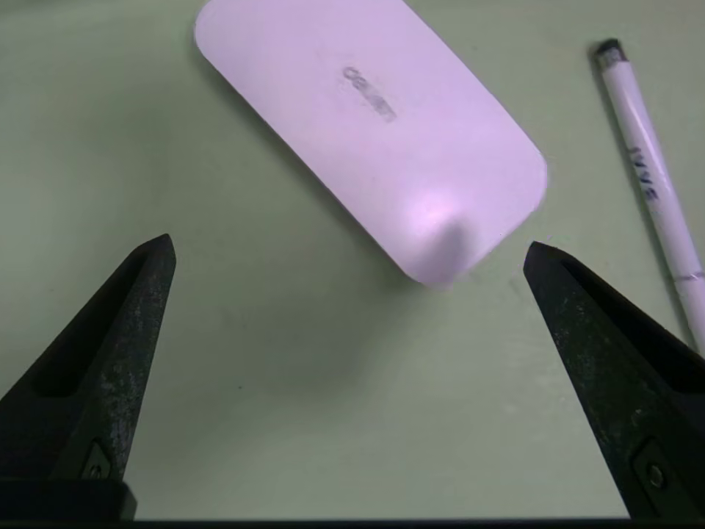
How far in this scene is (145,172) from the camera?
0.18 m

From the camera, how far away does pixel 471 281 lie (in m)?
0.18

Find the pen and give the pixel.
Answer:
[658, 199]

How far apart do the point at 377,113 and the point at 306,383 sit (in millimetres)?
102

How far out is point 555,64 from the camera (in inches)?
7.40

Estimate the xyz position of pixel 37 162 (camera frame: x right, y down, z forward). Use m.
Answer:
(-0.129, -0.042, 0.182)

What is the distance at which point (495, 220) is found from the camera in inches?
6.37

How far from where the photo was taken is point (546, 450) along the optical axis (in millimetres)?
184

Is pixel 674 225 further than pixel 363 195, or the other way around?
pixel 674 225

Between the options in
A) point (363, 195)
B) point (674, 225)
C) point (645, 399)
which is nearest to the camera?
point (645, 399)

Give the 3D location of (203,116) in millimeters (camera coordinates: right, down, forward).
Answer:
(-60, -59, 184)

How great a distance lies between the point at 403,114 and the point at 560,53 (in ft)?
0.26

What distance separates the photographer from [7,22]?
0.600 feet

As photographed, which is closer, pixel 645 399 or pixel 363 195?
pixel 645 399

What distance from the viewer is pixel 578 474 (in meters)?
0.18

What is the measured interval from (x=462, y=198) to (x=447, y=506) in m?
0.12

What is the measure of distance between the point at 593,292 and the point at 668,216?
0.10 metres

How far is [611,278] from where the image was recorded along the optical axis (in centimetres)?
18.6
